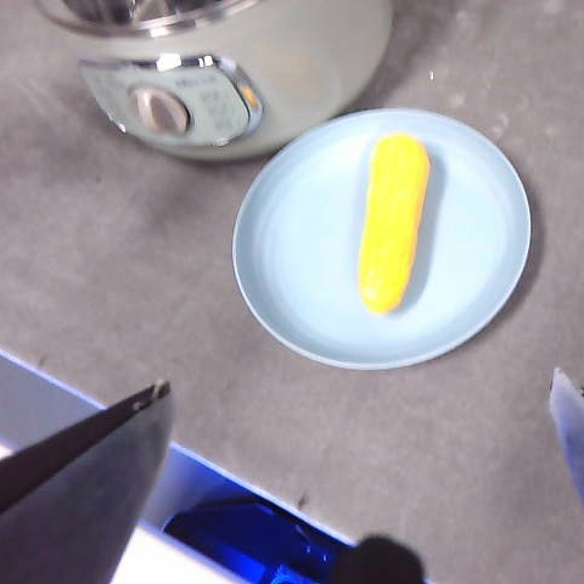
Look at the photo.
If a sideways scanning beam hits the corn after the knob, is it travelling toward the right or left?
Right

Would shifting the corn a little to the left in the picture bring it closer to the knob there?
Yes

